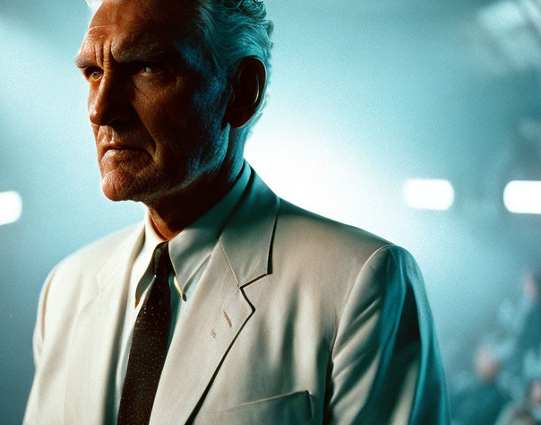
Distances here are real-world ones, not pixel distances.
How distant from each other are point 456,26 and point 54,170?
182cm

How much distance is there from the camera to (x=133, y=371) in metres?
0.92

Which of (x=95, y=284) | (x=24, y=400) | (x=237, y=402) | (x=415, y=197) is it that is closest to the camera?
(x=237, y=402)

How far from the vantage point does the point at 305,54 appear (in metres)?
2.19

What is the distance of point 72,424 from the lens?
941 millimetres

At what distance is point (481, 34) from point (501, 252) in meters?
1.03

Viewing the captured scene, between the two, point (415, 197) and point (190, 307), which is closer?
point (190, 307)

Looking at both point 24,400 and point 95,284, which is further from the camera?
point 24,400

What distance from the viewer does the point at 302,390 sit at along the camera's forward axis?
849 millimetres

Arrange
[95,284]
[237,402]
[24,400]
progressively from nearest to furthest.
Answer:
[237,402] → [95,284] → [24,400]

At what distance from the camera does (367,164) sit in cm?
234

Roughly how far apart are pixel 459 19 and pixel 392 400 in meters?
2.16

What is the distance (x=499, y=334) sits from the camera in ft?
9.76

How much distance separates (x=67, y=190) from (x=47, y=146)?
17 cm

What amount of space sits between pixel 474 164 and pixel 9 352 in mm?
2171

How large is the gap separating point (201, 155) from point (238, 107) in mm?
132

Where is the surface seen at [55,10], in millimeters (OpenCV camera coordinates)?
(-763, -717, 1964)

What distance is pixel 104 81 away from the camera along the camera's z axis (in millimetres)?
863

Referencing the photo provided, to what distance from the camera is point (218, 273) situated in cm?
93

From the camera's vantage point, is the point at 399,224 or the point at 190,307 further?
the point at 399,224

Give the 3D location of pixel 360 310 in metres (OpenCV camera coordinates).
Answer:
(0.13, 0.14, 0.85)

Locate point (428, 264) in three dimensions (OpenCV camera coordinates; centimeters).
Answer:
(68, 23, 257)

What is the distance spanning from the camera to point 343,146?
2.27 meters
